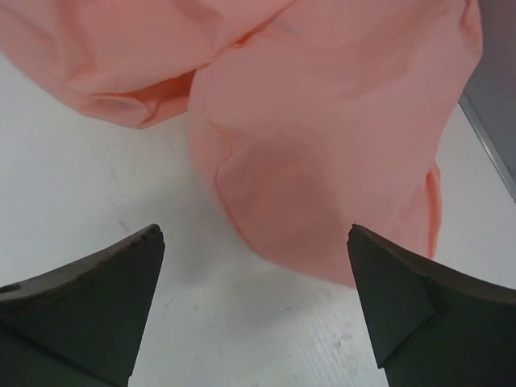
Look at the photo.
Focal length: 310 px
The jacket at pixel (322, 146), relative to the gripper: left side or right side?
right
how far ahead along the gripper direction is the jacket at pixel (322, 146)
3.8 cm
